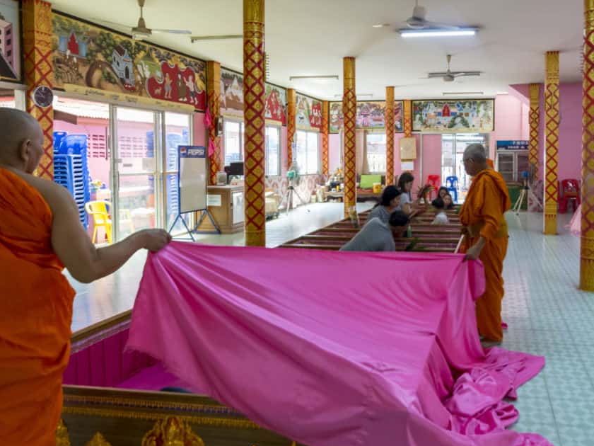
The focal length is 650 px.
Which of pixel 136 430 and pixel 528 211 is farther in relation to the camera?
pixel 528 211

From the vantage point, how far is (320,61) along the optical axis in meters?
14.4

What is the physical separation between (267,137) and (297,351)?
1611 centimetres

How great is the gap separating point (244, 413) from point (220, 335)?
0.39m

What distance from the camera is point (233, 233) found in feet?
42.7

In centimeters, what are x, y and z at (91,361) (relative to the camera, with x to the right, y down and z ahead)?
(-101, 68, 318)

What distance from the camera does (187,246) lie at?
308cm

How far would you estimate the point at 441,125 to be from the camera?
2156 centimetres

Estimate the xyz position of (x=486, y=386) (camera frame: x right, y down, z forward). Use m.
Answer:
(1.19, 1.02, 4.04)

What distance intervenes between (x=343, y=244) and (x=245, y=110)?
2860 mm

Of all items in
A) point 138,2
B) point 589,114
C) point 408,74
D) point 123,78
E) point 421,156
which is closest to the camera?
point 589,114

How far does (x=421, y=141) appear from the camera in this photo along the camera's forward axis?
22.1 metres

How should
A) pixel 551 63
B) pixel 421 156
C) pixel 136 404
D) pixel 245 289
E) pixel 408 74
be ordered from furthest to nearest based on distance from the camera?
pixel 421 156, pixel 408 74, pixel 551 63, pixel 245 289, pixel 136 404

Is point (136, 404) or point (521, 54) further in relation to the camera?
point (521, 54)

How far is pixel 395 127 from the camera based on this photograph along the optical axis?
22.3 m

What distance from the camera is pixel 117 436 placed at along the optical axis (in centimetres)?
249

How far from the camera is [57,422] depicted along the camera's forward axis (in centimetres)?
227

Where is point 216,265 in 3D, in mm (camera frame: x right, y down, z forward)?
(-399, 209, 3215)

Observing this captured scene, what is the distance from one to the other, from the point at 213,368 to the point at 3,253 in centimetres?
95

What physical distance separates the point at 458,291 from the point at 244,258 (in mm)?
1572

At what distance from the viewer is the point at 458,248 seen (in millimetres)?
5877

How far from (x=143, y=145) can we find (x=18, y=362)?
33.5ft
